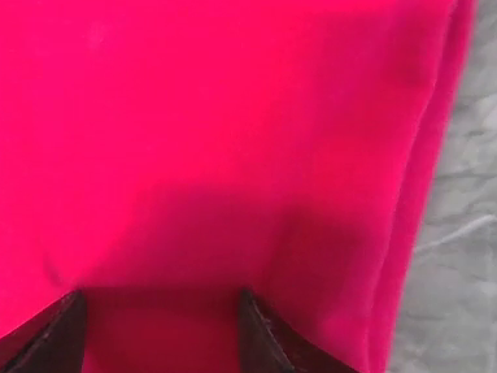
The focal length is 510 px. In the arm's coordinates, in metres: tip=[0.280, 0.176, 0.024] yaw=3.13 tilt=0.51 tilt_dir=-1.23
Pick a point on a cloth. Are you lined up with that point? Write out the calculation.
Cloth: pixel (162, 122)
Spot straight below the gripper: (159, 306)
Gap right in the picture: about 0.001 m
Gap up in the picture: about 0.053 m
Picture right, in the arm's axes = (cos(yaw), sin(yaw)) = (cos(3.13), sin(3.13)) = (-1.000, 0.012)
Picture up, in the arm's axes = (-sin(yaw), cos(yaw)) = (-0.012, -1.000)
Move = gap right * picture right + gap up * picture up = 0.001 * (-1.000, 0.012) + 0.053 * (-0.012, -1.000) = (-0.002, -0.053) m
Target = tip + move = (0.280, 0.176) + (-0.002, -0.053) = (0.278, 0.123) m
Length of the move = sqrt((-0.002)^2 + (-0.053)^2) = 0.053 m
Lined up (within 0.02 m)? 0.053 >= 0.02, so no
